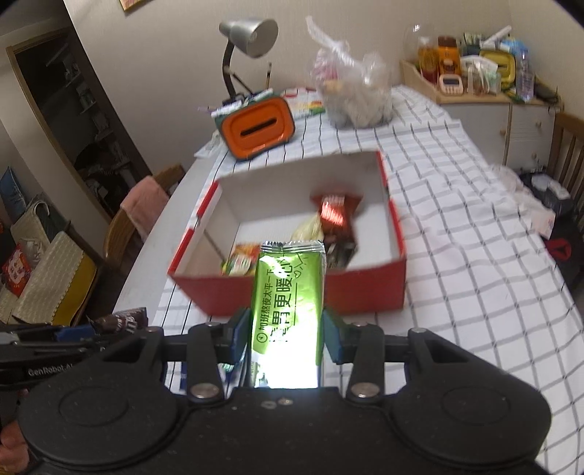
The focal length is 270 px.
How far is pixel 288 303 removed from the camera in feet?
0.46

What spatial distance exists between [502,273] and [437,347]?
0.32 m

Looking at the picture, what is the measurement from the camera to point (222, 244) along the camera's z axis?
0.45m

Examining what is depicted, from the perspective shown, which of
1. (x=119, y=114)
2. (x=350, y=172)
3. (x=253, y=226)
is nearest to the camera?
(x=350, y=172)

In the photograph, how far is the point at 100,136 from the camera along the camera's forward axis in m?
2.44

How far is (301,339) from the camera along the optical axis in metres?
0.13

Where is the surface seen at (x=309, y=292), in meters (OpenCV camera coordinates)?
(0.012, 0.023, 0.142)

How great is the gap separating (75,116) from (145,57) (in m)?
2.72

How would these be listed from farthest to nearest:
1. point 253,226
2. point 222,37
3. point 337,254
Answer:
point 222,37
point 253,226
point 337,254

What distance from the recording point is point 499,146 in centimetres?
66.8

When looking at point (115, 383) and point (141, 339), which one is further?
point (141, 339)

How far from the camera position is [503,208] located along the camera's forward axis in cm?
33.0

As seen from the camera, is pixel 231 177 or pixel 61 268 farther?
pixel 61 268

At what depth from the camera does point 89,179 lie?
109.05 inches

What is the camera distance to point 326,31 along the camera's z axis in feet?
2.44

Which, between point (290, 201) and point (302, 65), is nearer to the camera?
point (290, 201)

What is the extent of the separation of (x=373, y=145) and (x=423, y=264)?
35.6 centimetres

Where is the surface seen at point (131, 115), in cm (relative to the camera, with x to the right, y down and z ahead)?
(-73.1, -62.7, 102.0)

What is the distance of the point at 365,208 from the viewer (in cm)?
44.2

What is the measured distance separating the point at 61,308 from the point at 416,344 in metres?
2.01

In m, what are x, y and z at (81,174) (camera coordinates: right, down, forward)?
(-2.735, -0.995, 2.770)

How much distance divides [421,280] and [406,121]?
0.51m

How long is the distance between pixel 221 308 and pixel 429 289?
0.28m
